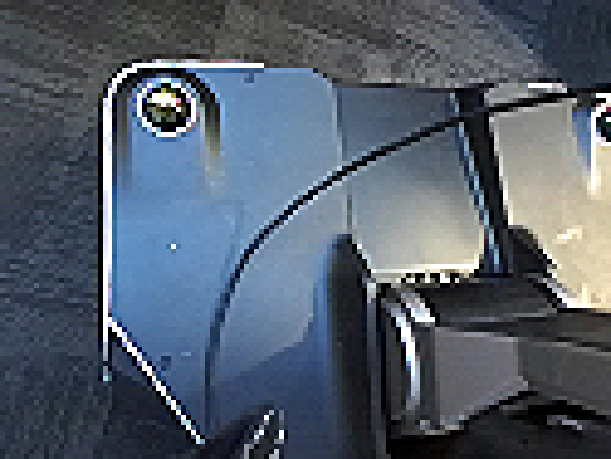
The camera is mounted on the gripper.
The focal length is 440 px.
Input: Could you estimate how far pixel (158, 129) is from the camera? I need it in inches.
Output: 16.2 inches
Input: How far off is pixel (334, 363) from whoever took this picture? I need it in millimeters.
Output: 407 millimeters
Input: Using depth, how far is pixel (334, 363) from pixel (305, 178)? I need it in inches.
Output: 7.2 inches
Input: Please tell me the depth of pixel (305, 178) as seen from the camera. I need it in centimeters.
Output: 44.4 centimeters
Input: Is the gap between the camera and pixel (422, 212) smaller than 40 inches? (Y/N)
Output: Y
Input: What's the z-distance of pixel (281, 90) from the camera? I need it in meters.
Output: 0.460 meters
